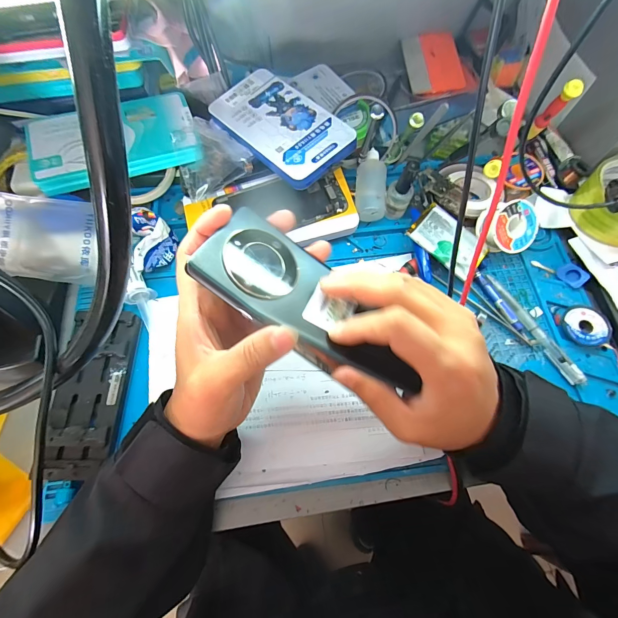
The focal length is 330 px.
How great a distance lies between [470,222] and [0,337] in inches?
20.76

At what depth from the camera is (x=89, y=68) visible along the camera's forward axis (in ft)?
0.43

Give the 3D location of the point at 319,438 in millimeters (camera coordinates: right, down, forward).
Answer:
(10, 121, 304)

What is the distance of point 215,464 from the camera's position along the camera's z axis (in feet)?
0.72

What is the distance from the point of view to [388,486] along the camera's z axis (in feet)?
0.96

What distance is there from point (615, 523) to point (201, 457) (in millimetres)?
284

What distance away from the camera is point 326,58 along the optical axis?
0.47 metres

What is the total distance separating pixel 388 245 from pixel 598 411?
239 mm

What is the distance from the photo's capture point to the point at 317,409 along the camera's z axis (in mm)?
313

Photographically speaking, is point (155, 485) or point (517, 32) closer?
point (155, 485)

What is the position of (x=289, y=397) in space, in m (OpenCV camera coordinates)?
(-0.019, 0.086, 0.317)

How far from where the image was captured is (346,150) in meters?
0.35

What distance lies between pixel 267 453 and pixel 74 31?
0.988 feet

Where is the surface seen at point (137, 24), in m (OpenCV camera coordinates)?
(-0.184, -0.307, 0.351)

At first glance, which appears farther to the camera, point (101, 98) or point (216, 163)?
point (216, 163)

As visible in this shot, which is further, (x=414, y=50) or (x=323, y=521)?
(x=323, y=521)

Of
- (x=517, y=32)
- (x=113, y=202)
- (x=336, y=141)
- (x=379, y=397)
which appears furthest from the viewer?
(x=517, y=32)

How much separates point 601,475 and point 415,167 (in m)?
0.29

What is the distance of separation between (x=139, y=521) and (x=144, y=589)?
5.5cm

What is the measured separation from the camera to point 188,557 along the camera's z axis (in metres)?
0.24

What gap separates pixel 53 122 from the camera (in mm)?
374

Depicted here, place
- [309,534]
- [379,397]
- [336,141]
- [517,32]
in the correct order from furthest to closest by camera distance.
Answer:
[309,534] > [517,32] > [336,141] > [379,397]

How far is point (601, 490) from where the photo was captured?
21.6cm
